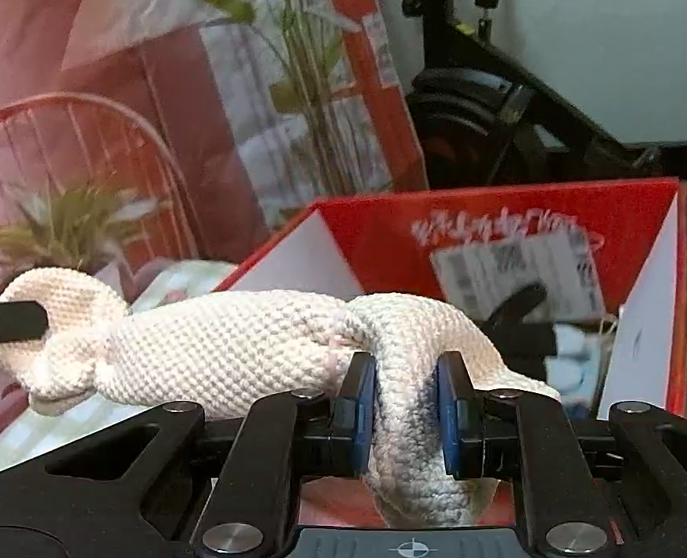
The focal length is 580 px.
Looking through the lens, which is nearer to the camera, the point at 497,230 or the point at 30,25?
the point at 497,230

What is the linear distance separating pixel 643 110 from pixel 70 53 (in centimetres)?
114.5

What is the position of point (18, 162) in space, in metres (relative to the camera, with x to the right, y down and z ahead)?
(-0.413, -0.136, 0.645)

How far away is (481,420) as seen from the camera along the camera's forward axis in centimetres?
9.8

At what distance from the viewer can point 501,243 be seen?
1.406 ft

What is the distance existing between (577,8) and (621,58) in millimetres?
151

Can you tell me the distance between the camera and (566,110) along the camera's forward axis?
3.321 feet

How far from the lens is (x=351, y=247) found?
19.95 inches

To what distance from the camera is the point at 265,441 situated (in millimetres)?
82

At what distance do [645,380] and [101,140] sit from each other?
0.707 meters

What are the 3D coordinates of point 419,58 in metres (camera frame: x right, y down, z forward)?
(0.159, -0.477, 1.194)

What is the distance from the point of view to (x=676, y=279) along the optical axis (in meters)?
0.263

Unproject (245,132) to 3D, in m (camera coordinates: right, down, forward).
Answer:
(-0.157, -0.226, 0.889)

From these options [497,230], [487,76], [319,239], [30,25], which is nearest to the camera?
[497,230]

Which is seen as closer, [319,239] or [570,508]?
[570,508]

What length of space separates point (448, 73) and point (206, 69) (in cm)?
53.4

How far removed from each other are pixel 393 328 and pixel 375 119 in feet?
3.206

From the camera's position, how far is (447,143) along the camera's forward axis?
1215mm

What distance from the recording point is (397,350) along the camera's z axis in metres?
0.136

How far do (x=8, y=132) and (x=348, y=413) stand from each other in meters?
0.705

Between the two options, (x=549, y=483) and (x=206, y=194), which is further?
(x=206, y=194)

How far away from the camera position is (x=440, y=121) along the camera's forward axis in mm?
1190

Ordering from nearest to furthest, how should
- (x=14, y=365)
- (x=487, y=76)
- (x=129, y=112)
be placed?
(x=14, y=365) < (x=129, y=112) < (x=487, y=76)
